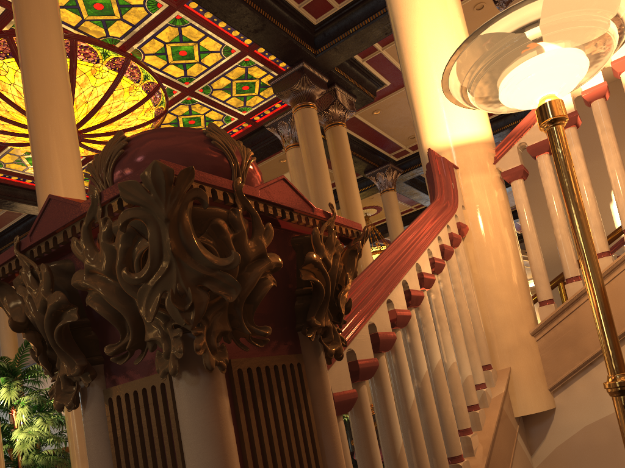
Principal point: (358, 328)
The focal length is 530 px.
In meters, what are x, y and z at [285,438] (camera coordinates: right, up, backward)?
(-0.10, -0.17, -0.83)

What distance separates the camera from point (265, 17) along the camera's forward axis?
663cm

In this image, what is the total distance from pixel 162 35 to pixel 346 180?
3174mm

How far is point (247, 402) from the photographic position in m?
0.78

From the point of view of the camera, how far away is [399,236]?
1.78 meters

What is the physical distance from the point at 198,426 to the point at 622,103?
12.6m

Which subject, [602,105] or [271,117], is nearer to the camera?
[602,105]

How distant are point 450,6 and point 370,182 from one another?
418 inches

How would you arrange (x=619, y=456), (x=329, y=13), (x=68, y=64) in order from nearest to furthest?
1. (x=619, y=456)
2. (x=68, y=64)
3. (x=329, y=13)

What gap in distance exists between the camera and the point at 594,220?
86.8 inches

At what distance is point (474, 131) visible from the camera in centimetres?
239

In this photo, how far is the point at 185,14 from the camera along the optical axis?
6581 millimetres

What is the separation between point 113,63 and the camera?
6.97 meters

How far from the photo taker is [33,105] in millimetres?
4184

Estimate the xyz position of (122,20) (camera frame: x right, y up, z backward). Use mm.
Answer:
(-2901, 3797, -6533)

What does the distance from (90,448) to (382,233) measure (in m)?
16.6

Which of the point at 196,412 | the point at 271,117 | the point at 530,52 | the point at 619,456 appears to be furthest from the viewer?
the point at 271,117

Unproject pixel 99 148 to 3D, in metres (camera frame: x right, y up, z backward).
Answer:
(-4.05, 2.84, -8.36)

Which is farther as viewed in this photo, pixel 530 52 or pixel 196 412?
pixel 530 52

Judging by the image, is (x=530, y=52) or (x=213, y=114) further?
(x=213, y=114)

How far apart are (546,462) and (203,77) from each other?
25.5ft

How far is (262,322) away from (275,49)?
24.5ft

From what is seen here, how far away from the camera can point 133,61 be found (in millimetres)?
7124
